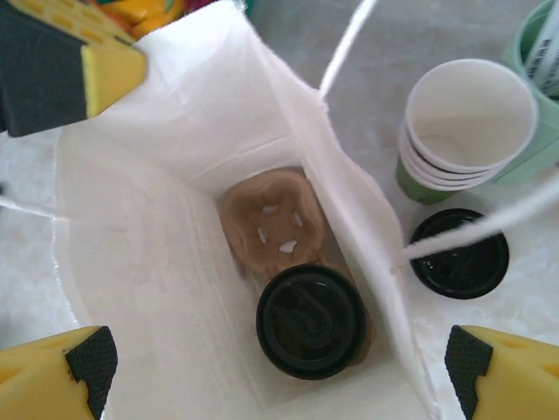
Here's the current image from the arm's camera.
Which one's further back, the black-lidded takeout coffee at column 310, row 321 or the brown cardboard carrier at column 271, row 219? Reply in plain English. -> The brown cardboard carrier, I'd say.
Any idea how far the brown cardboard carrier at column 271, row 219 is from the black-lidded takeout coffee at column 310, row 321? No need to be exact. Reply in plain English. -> Roughly 6 inches in a straight line.
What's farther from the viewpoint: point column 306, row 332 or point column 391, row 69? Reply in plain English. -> Point column 391, row 69 is deeper.
